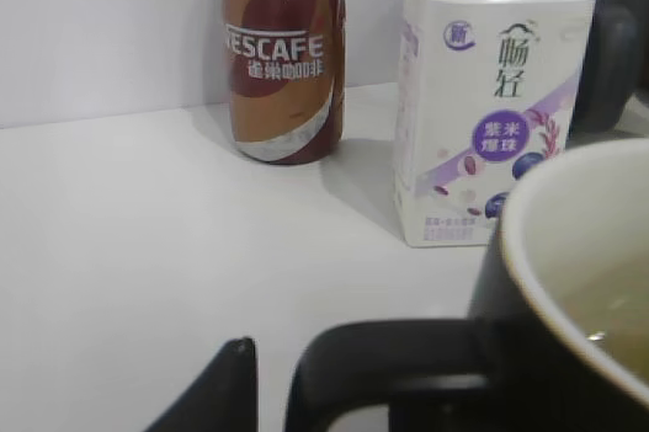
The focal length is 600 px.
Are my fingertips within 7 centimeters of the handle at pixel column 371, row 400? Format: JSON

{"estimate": true}

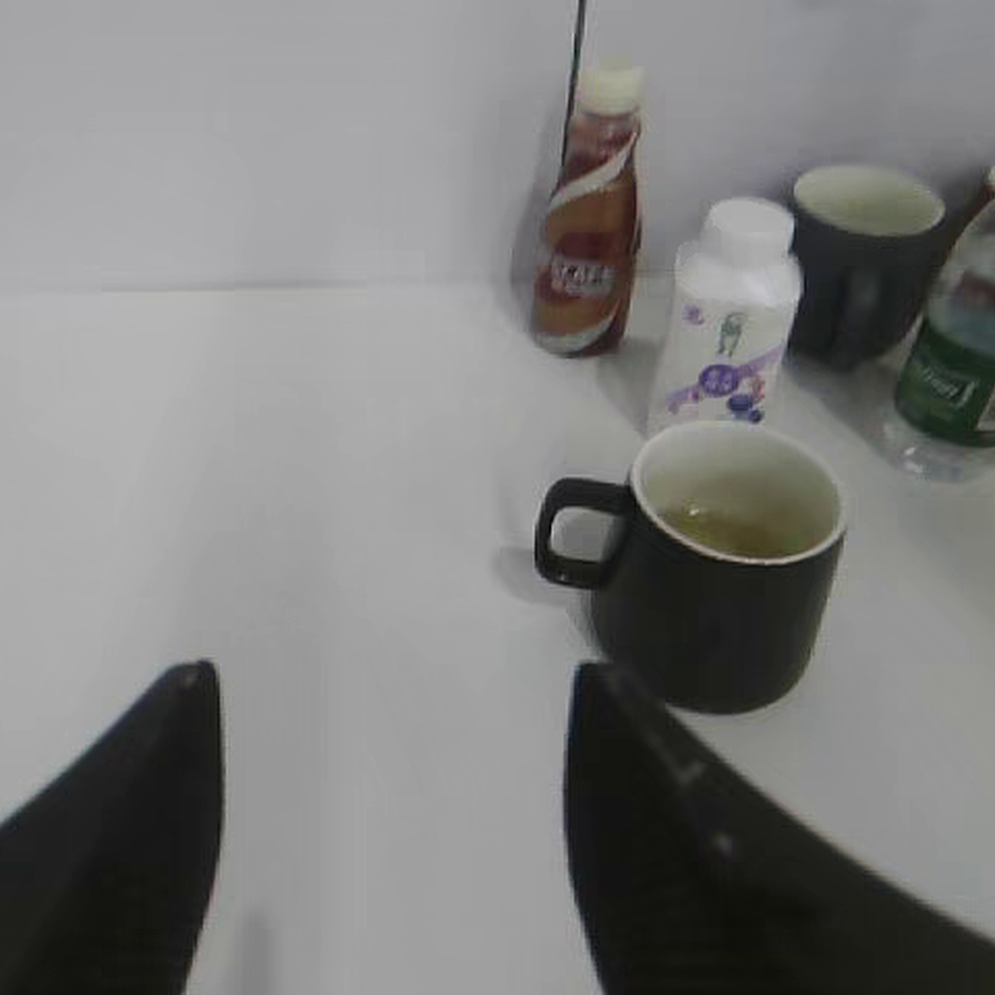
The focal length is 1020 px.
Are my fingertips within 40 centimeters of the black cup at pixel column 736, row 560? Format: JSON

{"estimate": true}

